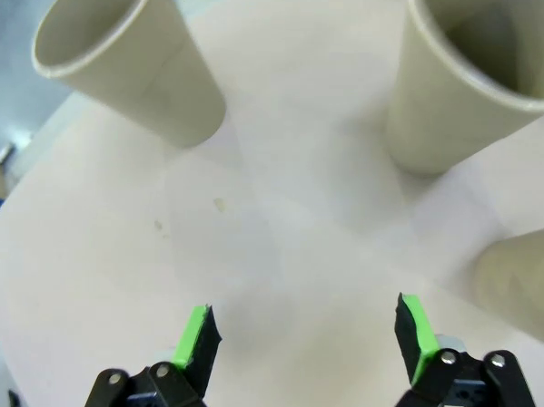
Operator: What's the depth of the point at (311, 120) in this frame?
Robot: 271 mm
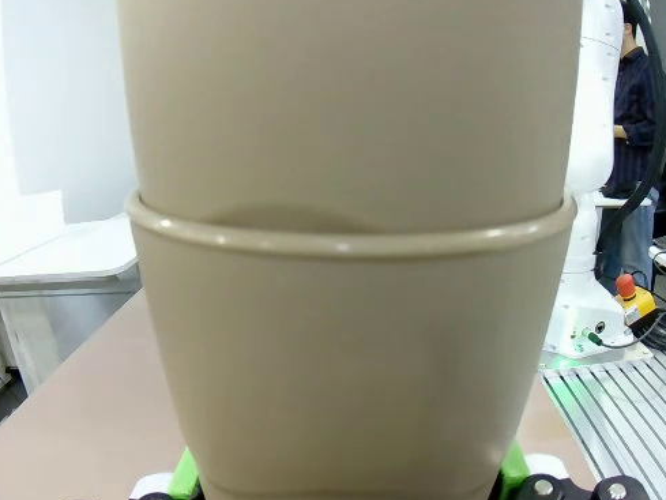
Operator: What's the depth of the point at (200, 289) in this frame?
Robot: 64 mm
